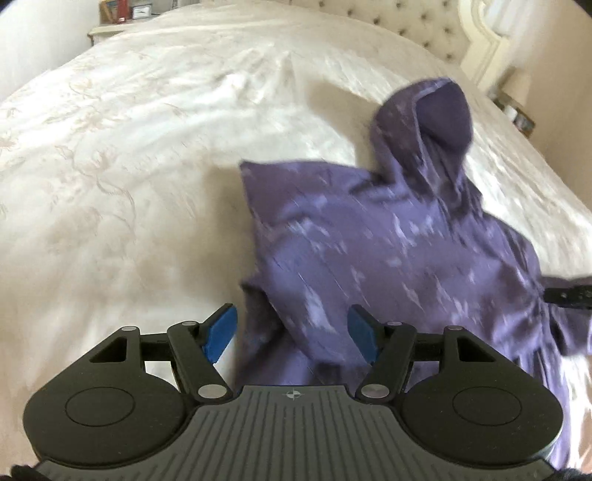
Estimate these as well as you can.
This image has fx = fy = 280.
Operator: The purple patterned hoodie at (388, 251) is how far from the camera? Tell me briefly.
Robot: The camera is 24.6 cm from the purple patterned hoodie at (388, 251).
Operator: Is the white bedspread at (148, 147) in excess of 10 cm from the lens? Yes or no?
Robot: Yes.
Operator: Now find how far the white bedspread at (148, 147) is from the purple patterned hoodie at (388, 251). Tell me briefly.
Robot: 26.1 cm or so.
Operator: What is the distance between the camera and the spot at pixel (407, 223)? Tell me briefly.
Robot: 28.3 cm or so.
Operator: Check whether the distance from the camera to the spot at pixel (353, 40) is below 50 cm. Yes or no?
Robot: No.
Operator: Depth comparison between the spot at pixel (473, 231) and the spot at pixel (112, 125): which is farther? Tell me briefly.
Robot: I'd go with the spot at pixel (473, 231).
